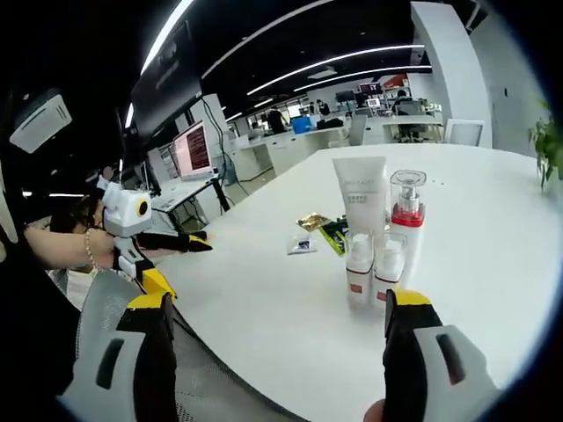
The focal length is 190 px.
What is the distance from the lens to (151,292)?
0.17 metres

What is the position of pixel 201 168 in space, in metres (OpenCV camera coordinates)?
(-0.338, -0.188, 0.745)

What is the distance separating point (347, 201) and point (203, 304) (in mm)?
314

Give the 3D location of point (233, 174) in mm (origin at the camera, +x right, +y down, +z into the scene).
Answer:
(-1001, -822, 3991)

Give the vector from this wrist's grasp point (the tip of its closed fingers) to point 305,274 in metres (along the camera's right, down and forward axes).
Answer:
(0.036, 0.056, 0.185)

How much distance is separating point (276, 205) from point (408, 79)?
278.47 inches

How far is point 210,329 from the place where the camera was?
25.3 centimetres

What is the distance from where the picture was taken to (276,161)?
10.403 ft

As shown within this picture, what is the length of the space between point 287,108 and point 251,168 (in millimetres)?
2960

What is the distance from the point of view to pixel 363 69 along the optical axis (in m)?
4.35

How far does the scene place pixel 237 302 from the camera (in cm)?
29.6

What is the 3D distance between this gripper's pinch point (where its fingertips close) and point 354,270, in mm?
89

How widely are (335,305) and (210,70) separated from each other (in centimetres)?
428.4

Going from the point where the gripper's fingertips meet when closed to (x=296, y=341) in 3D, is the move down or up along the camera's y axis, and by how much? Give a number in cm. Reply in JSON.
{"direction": "down", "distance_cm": 11.8}

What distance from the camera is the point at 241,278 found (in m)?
0.35

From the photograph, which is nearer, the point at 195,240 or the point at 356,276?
the point at 356,276

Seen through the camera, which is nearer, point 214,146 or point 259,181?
point 259,181

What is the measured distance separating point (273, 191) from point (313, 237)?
0.39 m

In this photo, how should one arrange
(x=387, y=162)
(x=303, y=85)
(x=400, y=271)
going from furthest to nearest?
1. (x=303, y=85)
2. (x=387, y=162)
3. (x=400, y=271)

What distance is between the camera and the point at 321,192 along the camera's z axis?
60.1 centimetres

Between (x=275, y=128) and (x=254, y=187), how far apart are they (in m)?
1.84

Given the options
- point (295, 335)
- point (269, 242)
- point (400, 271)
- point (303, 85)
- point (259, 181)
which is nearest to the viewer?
point (400, 271)

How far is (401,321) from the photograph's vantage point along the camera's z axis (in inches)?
2.40

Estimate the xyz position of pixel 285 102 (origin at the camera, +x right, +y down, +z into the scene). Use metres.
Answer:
(0.220, -3.571, 5.336)

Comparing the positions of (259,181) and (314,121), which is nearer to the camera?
(314,121)

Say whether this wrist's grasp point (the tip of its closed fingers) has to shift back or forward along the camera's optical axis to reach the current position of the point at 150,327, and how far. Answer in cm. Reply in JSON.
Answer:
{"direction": "back", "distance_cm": 6.9}

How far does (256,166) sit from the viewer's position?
13.268ft
